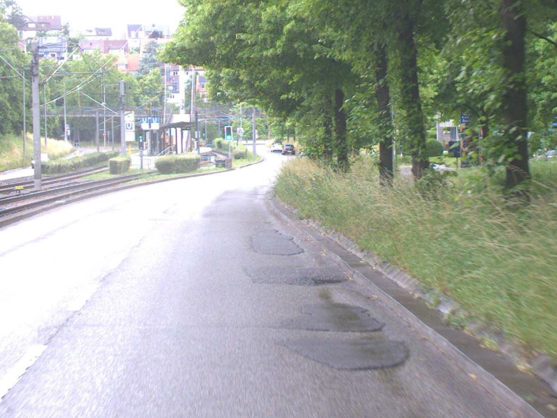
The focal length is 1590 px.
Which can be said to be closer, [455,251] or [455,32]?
[455,251]

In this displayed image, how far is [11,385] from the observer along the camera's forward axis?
10.6 meters

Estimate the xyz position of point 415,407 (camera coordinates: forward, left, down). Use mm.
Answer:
(10143, -868, 1243)

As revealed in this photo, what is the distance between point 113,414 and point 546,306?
3.17 meters

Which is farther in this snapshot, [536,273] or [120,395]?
[536,273]

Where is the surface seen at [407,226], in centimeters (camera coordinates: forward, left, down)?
(2017, -162, 22)

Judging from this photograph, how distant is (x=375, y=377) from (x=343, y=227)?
17721 millimetres

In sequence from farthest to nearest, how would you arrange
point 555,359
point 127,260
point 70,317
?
point 127,260 > point 70,317 > point 555,359

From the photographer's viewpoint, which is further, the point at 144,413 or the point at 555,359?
the point at 555,359

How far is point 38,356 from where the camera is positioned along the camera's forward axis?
1215 cm

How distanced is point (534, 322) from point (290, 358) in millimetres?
2054

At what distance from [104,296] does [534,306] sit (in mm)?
7336

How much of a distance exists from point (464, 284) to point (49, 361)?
15.3 feet

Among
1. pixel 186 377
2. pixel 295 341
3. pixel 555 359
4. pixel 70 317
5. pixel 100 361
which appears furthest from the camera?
pixel 70 317

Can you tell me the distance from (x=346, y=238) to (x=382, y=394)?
17.0 meters

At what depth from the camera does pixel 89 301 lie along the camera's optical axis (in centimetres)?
1678

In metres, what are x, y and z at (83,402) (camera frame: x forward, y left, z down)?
(9.98, 1.22, 1.20)

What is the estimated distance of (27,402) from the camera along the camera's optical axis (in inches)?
392

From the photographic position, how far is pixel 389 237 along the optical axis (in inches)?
850

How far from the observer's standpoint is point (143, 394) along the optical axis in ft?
33.8

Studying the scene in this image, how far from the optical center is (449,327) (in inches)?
540

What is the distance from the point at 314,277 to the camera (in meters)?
20.6

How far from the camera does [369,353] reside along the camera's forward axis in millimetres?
12739
